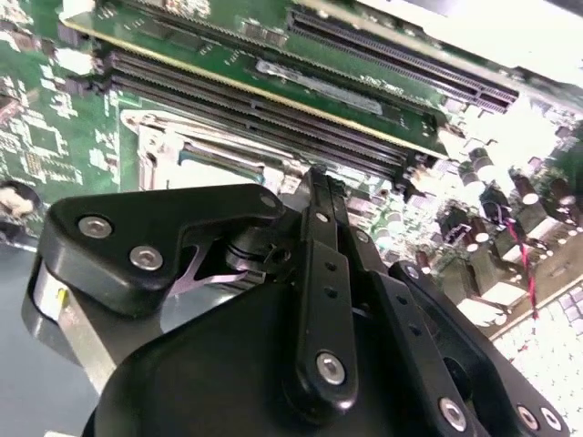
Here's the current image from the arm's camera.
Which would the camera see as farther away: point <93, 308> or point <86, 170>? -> That would be point <86, 170>.
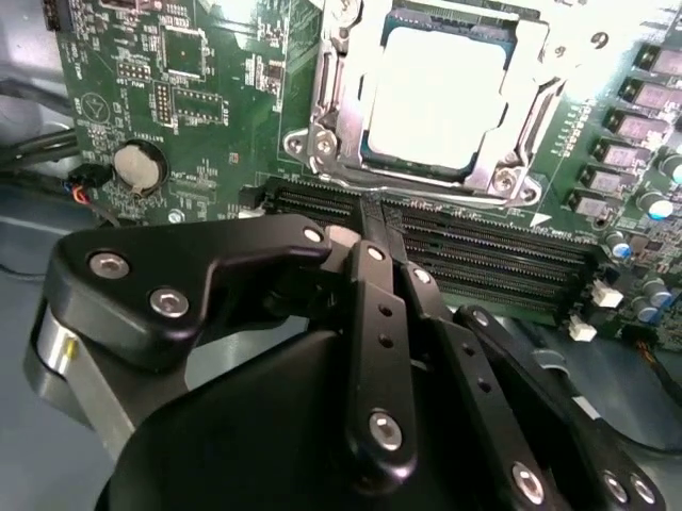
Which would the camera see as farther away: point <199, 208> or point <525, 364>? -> That would be point <199, 208>.
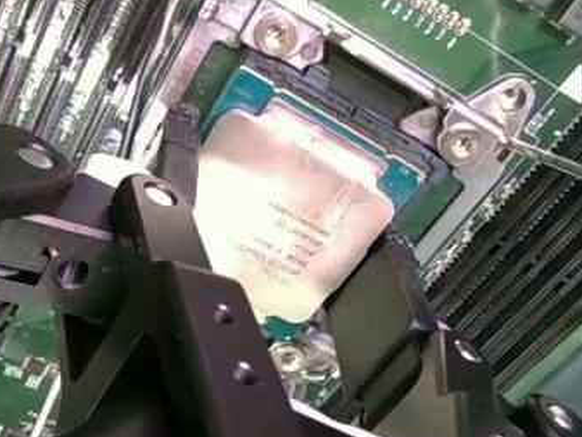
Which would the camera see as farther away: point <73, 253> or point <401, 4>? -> That would be point <401, 4>.
